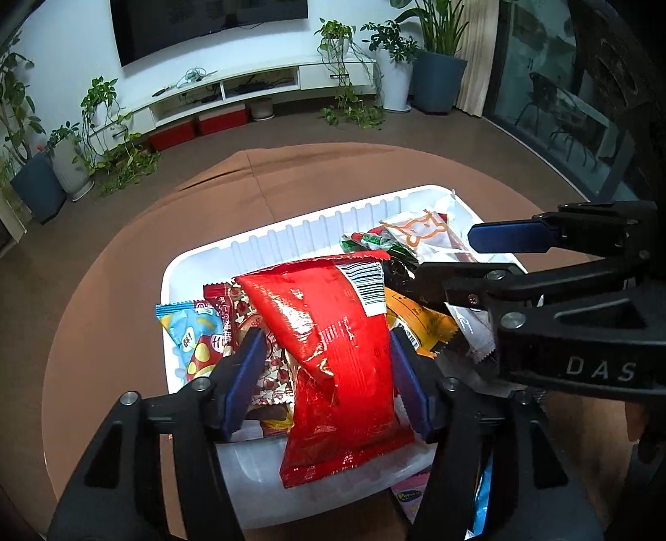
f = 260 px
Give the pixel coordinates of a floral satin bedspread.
not in this picture
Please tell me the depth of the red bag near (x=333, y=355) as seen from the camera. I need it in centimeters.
11.4 cm
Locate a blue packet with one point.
(x=195, y=333)
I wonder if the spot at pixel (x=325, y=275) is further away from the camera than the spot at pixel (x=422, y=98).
no
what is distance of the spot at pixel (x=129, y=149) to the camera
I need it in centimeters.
127.4 cm
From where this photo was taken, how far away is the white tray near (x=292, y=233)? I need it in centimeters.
23.6 cm
